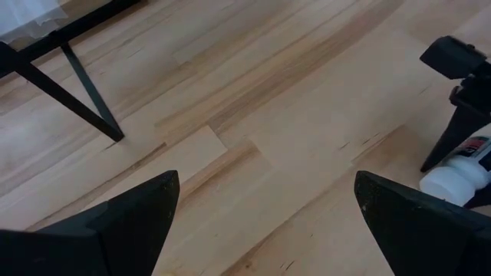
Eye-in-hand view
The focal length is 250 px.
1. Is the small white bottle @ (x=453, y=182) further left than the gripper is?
Nope.
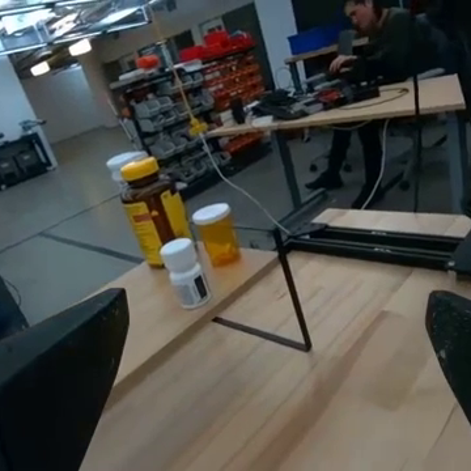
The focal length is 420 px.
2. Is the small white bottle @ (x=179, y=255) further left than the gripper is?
Yep.
